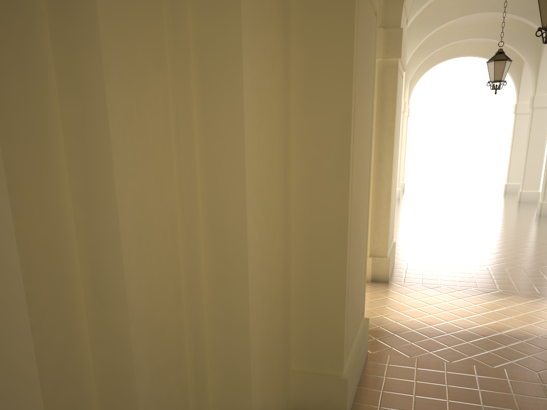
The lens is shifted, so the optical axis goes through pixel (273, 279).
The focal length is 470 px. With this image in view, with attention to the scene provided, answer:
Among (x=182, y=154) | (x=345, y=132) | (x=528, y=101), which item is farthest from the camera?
(x=528, y=101)

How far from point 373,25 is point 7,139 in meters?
3.46

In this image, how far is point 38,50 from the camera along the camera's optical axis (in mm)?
1972

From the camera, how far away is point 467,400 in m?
4.36

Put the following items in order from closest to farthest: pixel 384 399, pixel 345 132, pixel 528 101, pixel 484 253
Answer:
pixel 345 132 → pixel 384 399 → pixel 484 253 → pixel 528 101

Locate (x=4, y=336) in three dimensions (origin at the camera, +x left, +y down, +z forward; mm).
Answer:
(1211, 254, 2106)

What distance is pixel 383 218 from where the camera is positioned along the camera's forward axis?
7.93m

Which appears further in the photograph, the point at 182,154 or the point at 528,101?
the point at 528,101

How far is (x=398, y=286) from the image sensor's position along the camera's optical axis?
7885 mm

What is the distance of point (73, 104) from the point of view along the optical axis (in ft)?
6.82

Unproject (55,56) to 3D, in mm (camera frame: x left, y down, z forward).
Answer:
(953, -976, 2043)

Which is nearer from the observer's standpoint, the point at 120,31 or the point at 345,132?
the point at 120,31

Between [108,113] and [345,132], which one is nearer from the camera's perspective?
[108,113]

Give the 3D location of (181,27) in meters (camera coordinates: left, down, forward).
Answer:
(0.49, -1.34, 2.49)

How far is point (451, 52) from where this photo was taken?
70.3ft

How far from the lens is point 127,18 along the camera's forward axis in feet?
6.96

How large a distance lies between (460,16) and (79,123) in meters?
15.9

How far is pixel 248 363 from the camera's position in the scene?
306 cm

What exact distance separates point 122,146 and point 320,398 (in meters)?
2.74

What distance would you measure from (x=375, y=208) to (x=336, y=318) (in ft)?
14.8

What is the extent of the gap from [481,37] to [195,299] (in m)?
19.3

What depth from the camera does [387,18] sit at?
23.4 feet

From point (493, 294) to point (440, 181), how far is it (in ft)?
79.2
